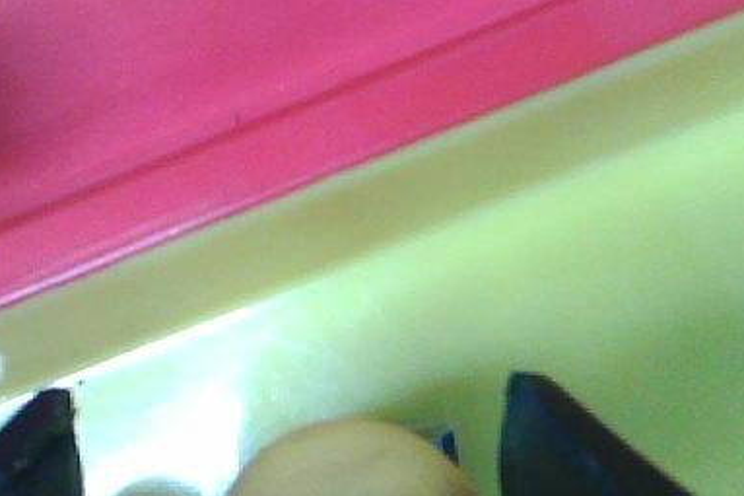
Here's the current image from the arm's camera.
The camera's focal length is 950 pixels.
Operator: Give the lateral move that would center the gripper on the yellow tray located at (673, 234). [inches]
Robot: right by 3.0
Operator: Report the distance the yellow tray located at (673, 234) lies ahead of the fingertips along the gripper's heading. [inches] Digits only.
Robot: 3.4
